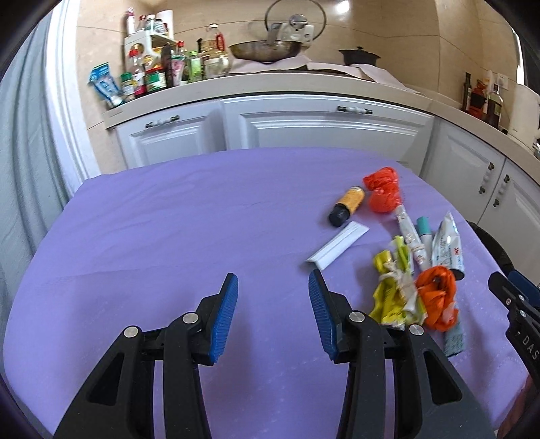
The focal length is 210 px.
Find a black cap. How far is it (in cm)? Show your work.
Position in the image: (339, 215)
Endpoints: (330, 223), (346, 207)
Size in pixels = √((346 − 330)² + (223 − 207)²) = 23 px
Actual size ≈ 2.6 cm
Distance from the camera = focal length × actual size ÷ size in pixels = 210 × 2.6 ÷ 23 = 23.7 cm
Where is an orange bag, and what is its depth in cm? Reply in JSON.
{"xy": [437, 295], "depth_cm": 12.2}
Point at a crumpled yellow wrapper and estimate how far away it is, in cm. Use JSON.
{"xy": [393, 290], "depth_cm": 14.6}
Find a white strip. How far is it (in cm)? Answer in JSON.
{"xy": [338, 246], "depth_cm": 19.4}
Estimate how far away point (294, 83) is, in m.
0.494
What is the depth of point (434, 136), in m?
0.587
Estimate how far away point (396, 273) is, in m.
0.152
